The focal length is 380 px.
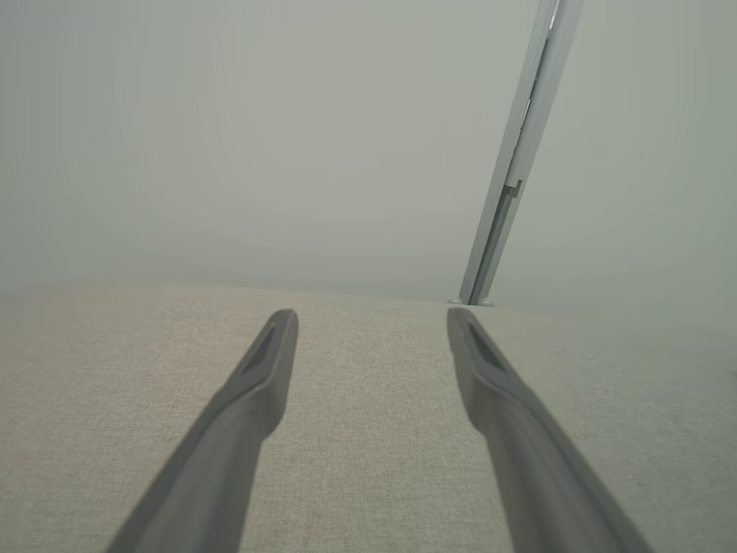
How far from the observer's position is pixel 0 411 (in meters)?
0.241

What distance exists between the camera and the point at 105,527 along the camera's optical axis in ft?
0.601

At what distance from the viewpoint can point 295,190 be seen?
671 mm

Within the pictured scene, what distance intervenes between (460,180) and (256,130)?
36.4cm

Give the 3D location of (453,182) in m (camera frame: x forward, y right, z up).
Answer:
(0.703, 0.156, 0.174)

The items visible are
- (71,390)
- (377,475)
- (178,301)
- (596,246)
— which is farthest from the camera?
(596,246)

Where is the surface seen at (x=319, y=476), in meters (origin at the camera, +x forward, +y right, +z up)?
(0.223, -0.030, -0.121)

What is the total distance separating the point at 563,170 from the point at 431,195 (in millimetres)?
264

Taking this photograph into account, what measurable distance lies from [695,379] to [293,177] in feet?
2.042

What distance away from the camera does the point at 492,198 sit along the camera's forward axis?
2.386 feet

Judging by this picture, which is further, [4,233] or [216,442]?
[4,233]

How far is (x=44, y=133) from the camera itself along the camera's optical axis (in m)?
0.579

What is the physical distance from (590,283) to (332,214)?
0.589 meters

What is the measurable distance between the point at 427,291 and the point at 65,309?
0.593 meters

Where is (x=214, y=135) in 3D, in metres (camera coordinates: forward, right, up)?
(0.618, -0.247, 0.226)

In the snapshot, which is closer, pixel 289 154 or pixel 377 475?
pixel 377 475

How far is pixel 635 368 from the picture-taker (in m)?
0.384

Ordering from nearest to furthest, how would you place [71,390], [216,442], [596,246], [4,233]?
1. [216,442]
2. [71,390]
3. [4,233]
4. [596,246]

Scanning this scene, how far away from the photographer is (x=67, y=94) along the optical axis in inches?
22.23

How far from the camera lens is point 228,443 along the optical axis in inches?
2.56

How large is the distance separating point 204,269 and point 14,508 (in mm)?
544

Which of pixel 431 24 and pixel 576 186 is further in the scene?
pixel 576 186

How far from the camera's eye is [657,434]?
0.293 metres
